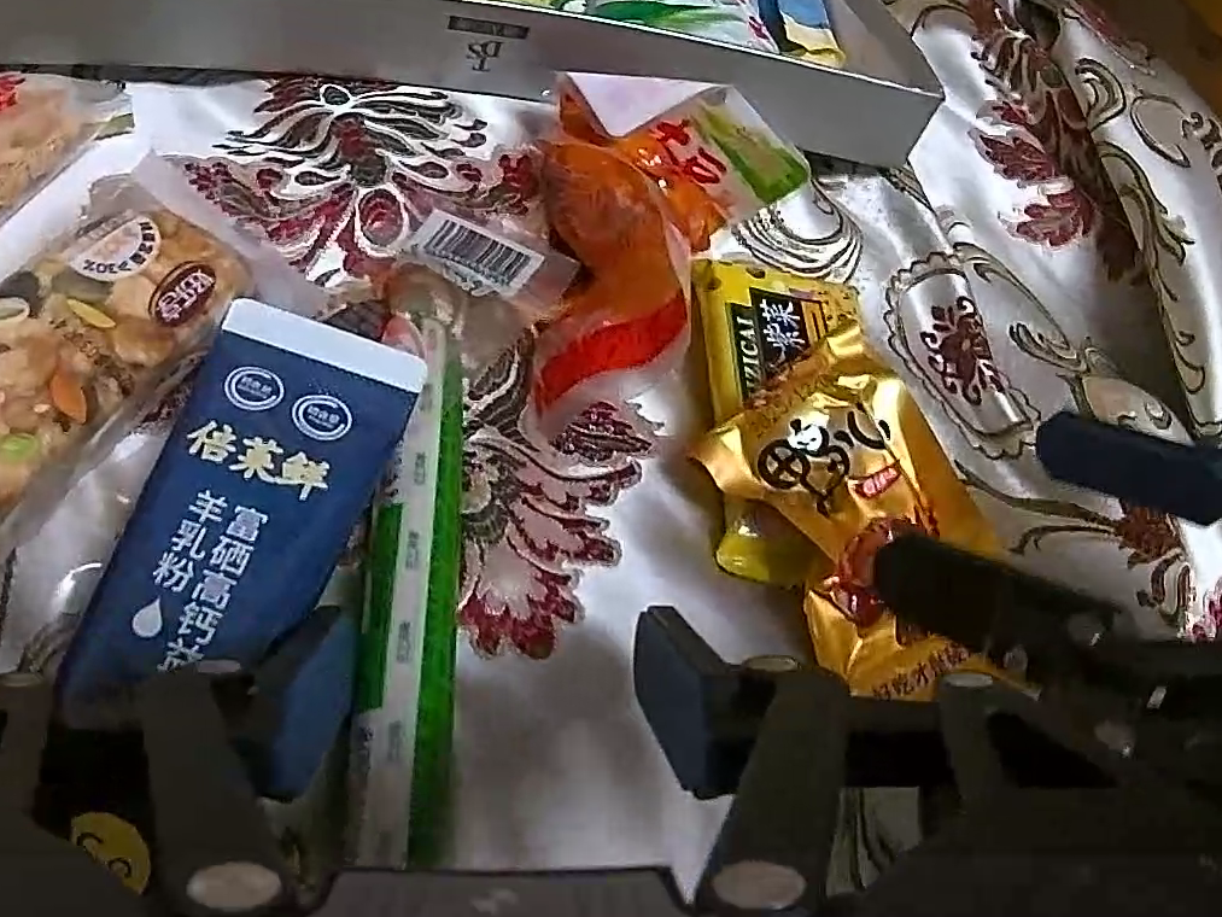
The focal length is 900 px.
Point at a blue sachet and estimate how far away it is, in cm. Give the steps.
Location: (238, 502)
Edge pixels: (143, 487), (333, 577)
Apparent span = sqrt((333 - 143)**2 + (577 - 487)**2) = 210 px
Physical span ~ 3.9 cm
Depth = focal length * physical span / apparent span = 900 * 3.9 / 210 = 16.7 cm
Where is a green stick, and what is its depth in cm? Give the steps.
Location: (414, 596)
Edge pixels: (363, 591), (457, 595)
Apparent span = sqrt((457 - 363)**2 + (595 - 591)**2) = 94 px
Physical span ~ 1.8 cm
Depth = focal length * physical span / apparent span = 900 * 1.8 / 94 = 17.2 cm
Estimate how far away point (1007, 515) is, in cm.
23.6
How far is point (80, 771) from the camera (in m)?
0.080
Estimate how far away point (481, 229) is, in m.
0.235
